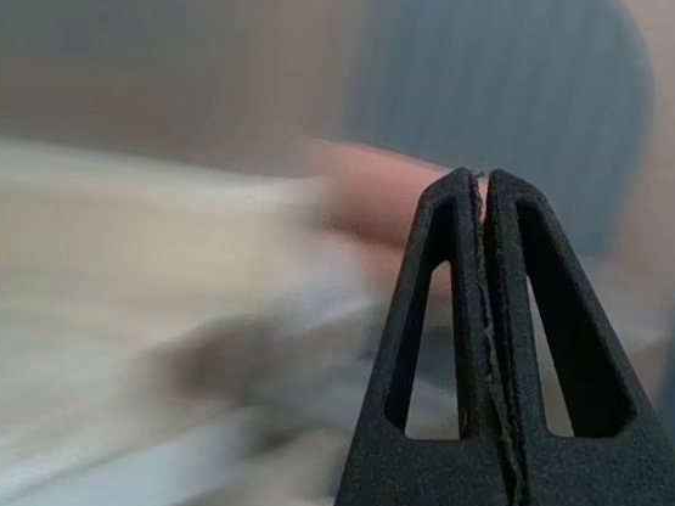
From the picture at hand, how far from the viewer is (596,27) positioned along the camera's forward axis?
920 mm

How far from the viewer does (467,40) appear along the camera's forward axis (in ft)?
3.171

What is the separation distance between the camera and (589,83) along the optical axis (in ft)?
3.093

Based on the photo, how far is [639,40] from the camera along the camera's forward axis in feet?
3.033

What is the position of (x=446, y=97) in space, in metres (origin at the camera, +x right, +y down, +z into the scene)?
(0.140, -0.197, 0.998)

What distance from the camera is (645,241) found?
3.294 feet

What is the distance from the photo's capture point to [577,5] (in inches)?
36.20

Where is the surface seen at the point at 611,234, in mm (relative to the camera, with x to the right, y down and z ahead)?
(358, -24, 1013)

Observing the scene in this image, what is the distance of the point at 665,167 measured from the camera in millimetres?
968

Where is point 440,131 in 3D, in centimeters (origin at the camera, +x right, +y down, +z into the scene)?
(13.4, -15.6, 101.5)

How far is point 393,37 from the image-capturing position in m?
0.991

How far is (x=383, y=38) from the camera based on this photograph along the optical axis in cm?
99.7
